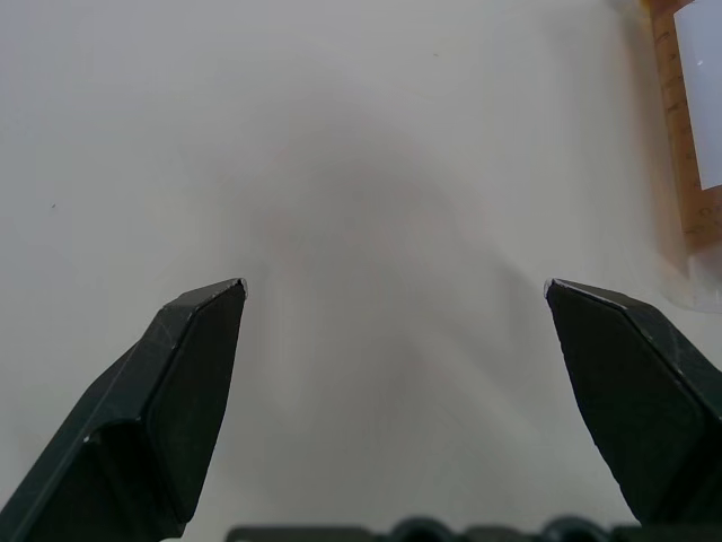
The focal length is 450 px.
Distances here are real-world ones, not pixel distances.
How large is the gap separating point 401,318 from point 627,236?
0.073 m

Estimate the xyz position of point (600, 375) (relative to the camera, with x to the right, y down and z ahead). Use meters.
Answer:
(0.044, 0.019, 0.080)

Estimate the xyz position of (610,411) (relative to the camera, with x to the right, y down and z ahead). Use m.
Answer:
(0.044, 0.024, 0.078)

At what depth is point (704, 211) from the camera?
0.398ft

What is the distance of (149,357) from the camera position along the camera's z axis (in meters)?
0.066

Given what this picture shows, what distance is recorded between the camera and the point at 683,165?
0.418ft

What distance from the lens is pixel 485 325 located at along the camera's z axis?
125 mm

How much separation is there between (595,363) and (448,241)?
0.195 feet

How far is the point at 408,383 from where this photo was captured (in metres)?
0.123

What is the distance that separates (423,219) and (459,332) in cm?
3.5

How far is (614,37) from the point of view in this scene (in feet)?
0.491

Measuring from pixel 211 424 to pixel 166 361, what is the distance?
19mm

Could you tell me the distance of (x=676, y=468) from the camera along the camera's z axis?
0.206ft

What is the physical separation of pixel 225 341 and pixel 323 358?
0.142 ft

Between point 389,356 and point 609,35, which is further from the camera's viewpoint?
point 609,35

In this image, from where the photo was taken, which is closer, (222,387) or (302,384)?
(222,387)

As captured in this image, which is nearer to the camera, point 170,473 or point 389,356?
point 170,473

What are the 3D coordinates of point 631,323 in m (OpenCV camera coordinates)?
(0.044, 0.008, 0.072)

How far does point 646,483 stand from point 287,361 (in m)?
0.085

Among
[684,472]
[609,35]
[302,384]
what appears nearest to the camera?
[684,472]

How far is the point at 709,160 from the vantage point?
11.9cm

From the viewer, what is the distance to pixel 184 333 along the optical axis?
69mm

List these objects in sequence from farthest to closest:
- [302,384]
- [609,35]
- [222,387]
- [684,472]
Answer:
[609,35], [302,384], [222,387], [684,472]
